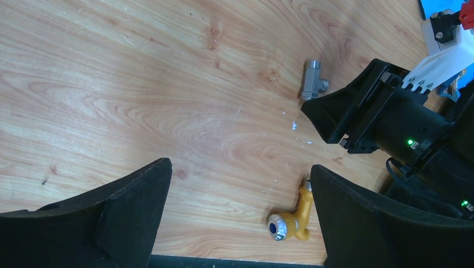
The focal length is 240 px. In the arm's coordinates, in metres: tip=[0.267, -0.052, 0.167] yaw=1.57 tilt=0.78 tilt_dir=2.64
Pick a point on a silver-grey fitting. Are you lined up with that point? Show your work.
Silver-grey fitting: at (314, 85)
Going straight down, the gripper lands at: (186, 126)
Offset right in the picture: about 0.173 m
Offset up in the picture: about 0.050 m
Picture right, in the arm's axes = (cos(yaw), sin(yaw)) = (cos(1.57), sin(1.57)) = (0.001, 1.000)
Picture up, in the arm's axes = (-sin(yaw), cos(yaw)) = (-1.000, 0.001)
Move = offset right * picture right + offset up * picture up = 0.173 * (0.001, 1.000) + 0.050 * (-1.000, 0.001) = (-0.050, 0.173) m
New position = tip + move = (0.267, -0.052) + (-0.050, 0.173) = (0.217, 0.121) m
Distance to move = sqrt((-0.050)^2 + 0.173^2) = 0.180 m
Lined up (within 0.02 m)? 0.180 >= 0.02, so no
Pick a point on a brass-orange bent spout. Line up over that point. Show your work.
Brass-orange bent spout: at (287, 224)
Going straight down, the gripper lands at: (186, 126)
Offset right in the picture: about 0.134 m
Offset up in the picture: about -0.149 m
Picture right, in the arm's axes = (cos(yaw), sin(yaw)) = (cos(1.57), sin(1.57)) = (0.001, 1.000)
Picture up, in the arm's axes = (-sin(yaw), cos(yaw)) = (-1.000, 0.001)
Move = offset right * picture right + offset up * picture up = 0.134 * (0.001, 1.000) + (-0.149) * (-1.000, 0.001) = (0.149, 0.134) m
New position = tip + move = (0.267, -0.052) + (0.149, 0.134) = (0.416, 0.082) m
Distance to move = sqrt(0.149^2 + 0.134^2) = 0.200 m
Already lined up (within 0.02 m)? 0.200 >= 0.02, so no
